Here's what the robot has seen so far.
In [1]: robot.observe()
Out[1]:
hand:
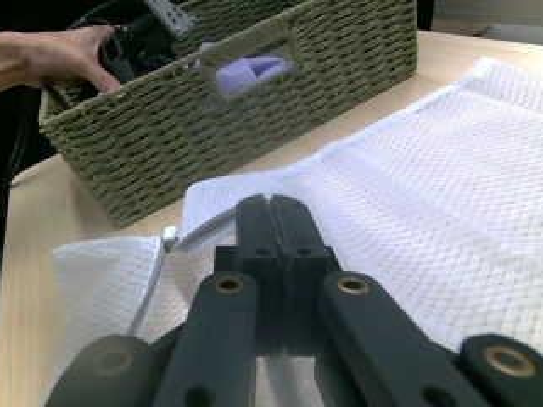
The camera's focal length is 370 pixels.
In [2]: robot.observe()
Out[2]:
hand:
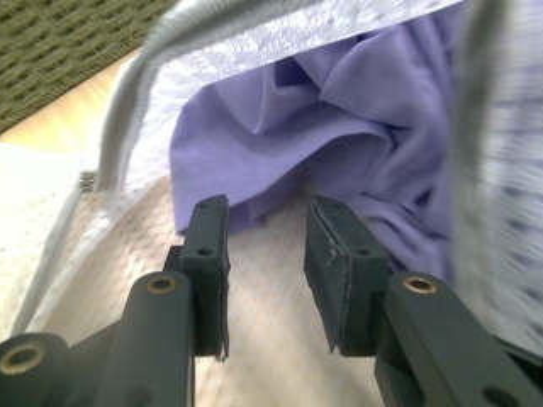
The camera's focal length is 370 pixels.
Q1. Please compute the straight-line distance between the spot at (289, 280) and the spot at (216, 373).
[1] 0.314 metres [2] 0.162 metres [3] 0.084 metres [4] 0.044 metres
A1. 4

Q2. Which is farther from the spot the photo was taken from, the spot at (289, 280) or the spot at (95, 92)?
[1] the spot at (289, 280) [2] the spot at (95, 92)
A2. 2

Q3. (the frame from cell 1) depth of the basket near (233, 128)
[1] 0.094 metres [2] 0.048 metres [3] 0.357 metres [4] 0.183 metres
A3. 3

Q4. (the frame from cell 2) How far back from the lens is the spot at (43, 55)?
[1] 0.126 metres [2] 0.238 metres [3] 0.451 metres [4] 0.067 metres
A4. 2

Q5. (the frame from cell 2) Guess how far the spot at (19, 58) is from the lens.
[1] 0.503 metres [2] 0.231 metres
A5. 2

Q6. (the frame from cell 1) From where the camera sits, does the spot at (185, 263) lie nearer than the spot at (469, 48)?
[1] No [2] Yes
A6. 2

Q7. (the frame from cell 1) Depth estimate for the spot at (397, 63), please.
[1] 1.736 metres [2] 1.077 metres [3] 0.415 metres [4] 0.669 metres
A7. 3

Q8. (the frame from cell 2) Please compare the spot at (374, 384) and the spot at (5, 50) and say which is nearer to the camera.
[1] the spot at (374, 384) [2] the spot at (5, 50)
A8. 1

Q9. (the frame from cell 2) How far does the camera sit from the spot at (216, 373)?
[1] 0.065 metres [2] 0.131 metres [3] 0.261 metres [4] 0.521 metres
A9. 2

